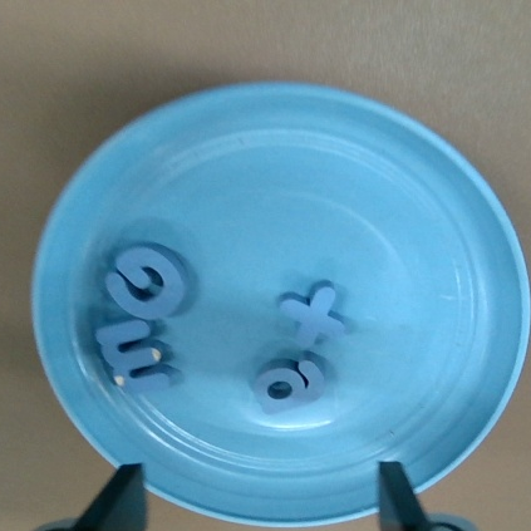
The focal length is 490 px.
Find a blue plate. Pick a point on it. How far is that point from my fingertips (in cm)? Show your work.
Where the fingertips would meet: at (260, 480), depth: about 16.4 cm
Blue plate: at (278, 195), depth: about 19.2 cm
Ahead = object depth - fingertip depth = 19.2 - 16.4 = 2.8 cm
Right of the fingertips: about 0.5 cm
Down from the fingertips: about -10.2 cm
Total distance = sqrt(ahead^2 + right^2 + down^2) = sqrt(2.8^2 + 0.5^2 + (-10.2)^2) = 10.6 cm
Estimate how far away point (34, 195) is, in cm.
19.7
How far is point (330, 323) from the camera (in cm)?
20.9
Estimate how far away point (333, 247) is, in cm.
20.0
